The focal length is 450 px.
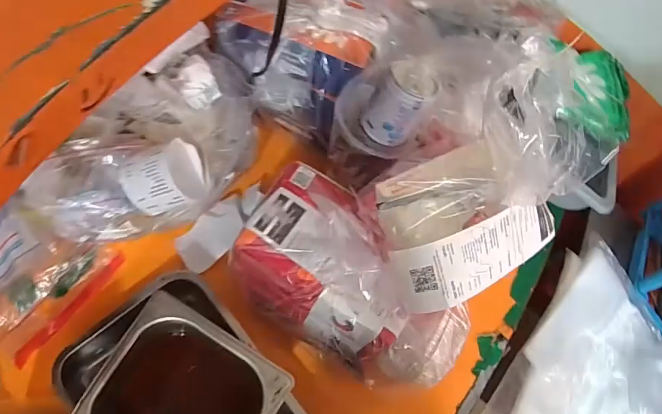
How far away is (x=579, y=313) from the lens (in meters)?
0.548

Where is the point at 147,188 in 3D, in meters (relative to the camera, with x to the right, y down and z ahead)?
(-0.142, -0.017, 0.334)

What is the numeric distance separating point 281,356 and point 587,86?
0.612 meters

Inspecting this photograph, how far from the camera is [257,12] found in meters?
0.470

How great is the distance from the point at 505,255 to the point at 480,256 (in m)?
0.033

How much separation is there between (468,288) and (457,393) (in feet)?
0.709

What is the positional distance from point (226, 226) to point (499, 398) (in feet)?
1.331

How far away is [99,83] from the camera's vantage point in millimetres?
168

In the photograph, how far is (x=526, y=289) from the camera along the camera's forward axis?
1.954ft

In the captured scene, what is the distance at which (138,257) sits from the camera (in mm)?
504

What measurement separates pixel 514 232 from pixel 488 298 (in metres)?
0.227

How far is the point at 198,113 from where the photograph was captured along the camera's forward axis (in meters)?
0.433

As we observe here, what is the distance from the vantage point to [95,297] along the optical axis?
0.475 metres

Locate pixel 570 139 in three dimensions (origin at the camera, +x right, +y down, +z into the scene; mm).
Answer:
(190, -58, 317)

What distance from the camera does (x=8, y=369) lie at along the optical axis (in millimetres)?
425

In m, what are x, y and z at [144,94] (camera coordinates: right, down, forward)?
(-0.175, -0.115, 0.406)

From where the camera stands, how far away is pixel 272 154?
1.927ft
